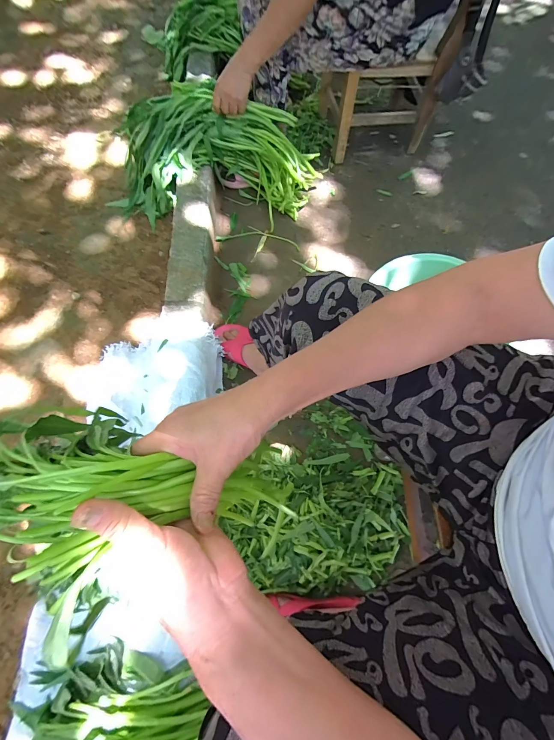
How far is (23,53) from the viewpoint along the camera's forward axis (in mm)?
1329

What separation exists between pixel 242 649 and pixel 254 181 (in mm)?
1151

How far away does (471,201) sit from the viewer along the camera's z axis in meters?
1.069

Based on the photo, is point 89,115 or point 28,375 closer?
point 28,375

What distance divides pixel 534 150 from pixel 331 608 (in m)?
1.617

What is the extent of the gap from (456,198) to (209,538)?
4.191ft

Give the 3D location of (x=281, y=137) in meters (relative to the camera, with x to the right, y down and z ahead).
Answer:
(0.013, -0.672, 0.922)

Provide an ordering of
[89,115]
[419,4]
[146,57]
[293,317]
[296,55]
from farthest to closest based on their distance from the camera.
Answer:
[146,57]
[89,115]
[296,55]
[419,4]
[293,317]

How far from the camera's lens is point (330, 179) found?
1.102 meters

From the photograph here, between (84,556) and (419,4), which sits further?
(419,4)

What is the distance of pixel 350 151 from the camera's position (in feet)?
3.892

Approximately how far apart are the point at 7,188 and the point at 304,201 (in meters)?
0.947

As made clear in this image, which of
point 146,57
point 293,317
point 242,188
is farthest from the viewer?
point 146,57

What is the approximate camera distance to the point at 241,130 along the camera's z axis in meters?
0.902

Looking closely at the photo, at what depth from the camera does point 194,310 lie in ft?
2.362

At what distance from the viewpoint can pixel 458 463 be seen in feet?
1.174

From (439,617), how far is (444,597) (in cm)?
2.7

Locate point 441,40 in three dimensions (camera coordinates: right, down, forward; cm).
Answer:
(44.3, -88.4, 85.6)

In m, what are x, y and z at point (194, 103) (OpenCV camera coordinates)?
(-0.220, -0.706, 0.844)

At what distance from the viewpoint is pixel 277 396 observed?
0.251 m

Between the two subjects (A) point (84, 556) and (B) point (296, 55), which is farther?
(B) point (296, 55)

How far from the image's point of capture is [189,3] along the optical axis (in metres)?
1.129

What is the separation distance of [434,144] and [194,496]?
4.851ft
